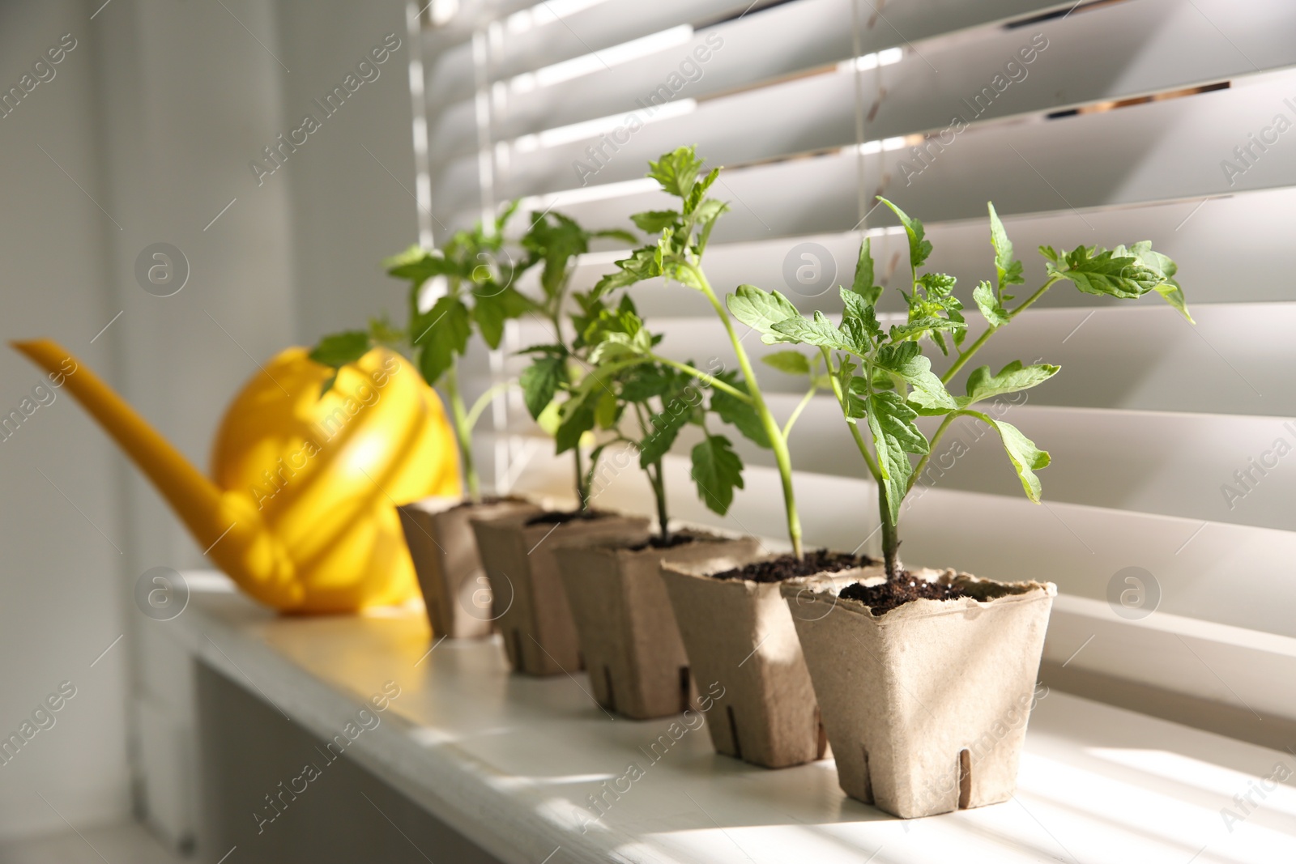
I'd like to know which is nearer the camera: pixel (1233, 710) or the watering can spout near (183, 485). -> pixel (1233, 710)
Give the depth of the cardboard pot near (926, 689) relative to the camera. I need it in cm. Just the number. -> 54
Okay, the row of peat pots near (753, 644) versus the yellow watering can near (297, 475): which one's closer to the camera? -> row of peat pots
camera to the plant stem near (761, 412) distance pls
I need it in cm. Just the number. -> 61
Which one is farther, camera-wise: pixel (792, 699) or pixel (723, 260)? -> pixel (723, 260)
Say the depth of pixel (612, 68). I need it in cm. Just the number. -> 83
